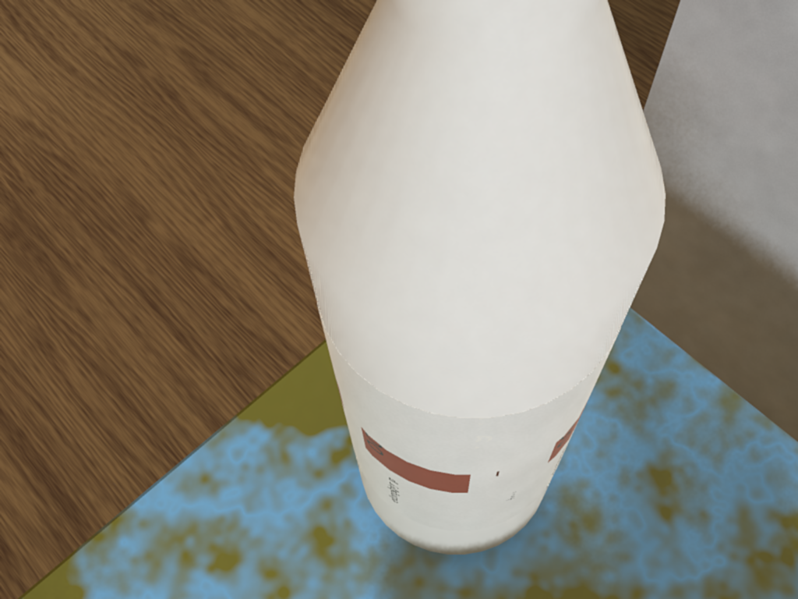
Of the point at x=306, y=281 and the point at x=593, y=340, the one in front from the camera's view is the point at x=593, y=340.
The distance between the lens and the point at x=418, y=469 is 0.229 m.
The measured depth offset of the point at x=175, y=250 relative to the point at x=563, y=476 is 1.005 m.
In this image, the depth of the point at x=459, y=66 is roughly 0.121 m.
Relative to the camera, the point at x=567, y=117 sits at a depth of 0.128 m.
